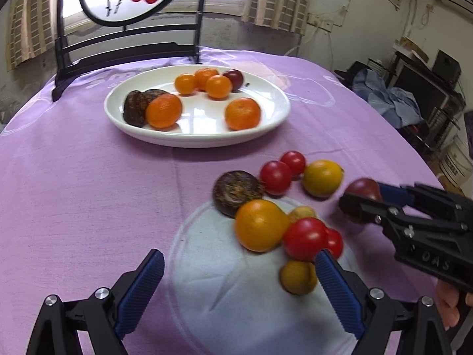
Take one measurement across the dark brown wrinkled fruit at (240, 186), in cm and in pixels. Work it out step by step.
Physical size: about 4.1 cm
Opposite edges: (214, 205), (255, 177)
Apparent size = sqrt((255 - 214)^2 + (205 - 177)^2) = 50 px
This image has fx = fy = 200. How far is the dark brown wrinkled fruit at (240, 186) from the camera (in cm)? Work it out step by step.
Depth = focal length * physical size / apparent size = 200 * 4.1 / 50 = 16.4 cm
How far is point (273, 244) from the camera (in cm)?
13.8
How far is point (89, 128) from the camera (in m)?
0.209
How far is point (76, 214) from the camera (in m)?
0.139
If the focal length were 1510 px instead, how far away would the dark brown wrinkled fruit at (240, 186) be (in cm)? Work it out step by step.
Depth = focal length * physical size / apparent size = 1510 * 4.1 / 50 = 123.8 cm
